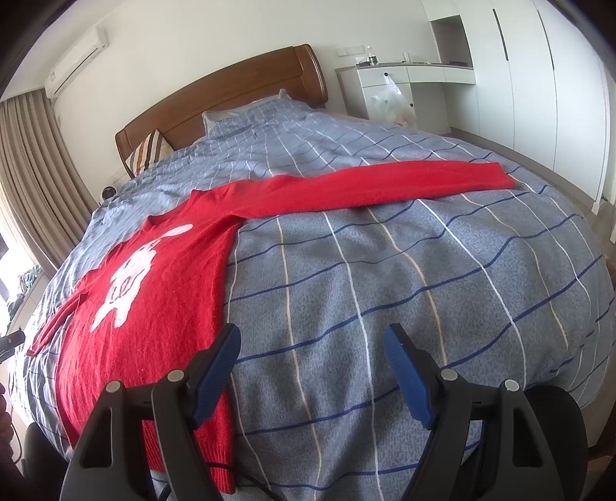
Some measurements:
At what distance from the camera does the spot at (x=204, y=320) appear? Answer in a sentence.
Along the camera's viewing axis, the spot at (x=204, y=320) is 170 millimeters out.
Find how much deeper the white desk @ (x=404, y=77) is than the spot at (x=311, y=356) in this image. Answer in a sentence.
In this image, the white desk @ (x=404, y=77) is behind the spot at (x=311, y=356) by roughly 1076 millimeters.
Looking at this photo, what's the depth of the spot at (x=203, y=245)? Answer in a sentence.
The photo places the spot at (x=203, y=245) at a depth of 258 millimeters.
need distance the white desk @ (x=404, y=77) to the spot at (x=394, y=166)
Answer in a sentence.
The distance separating the white desk @ (x=404, y=77) and the spot at (x=394, y=166) is roughly 1650 millimeters.
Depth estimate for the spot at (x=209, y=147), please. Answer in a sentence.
The distance from the camera to the spot at (x=209, y=147) is 1112 millimeters.
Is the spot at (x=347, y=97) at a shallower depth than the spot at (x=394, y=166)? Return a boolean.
false
